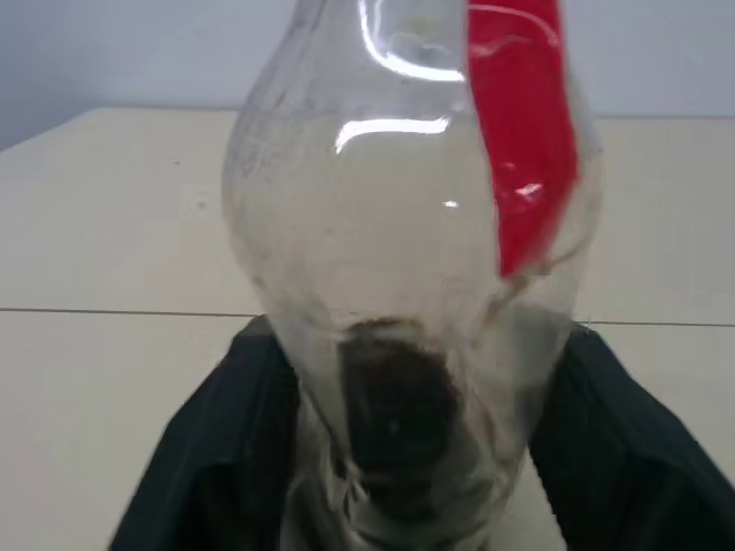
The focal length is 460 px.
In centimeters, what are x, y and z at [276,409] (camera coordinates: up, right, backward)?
(-2.0, -1.4, -6.9)

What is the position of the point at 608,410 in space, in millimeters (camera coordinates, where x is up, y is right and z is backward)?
(-19, 35, -65)

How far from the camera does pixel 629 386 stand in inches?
2.71

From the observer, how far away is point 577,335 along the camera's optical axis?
0.079m

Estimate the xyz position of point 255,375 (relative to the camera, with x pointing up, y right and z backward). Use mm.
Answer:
(-15, -17, -68)

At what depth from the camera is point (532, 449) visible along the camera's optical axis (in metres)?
0.083

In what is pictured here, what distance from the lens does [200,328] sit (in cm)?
18.6

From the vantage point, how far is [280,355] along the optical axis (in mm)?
73

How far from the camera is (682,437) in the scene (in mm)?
65

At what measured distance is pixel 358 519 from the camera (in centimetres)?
7.9

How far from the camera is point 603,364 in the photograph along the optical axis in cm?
7.2

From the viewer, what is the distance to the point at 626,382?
0.069m
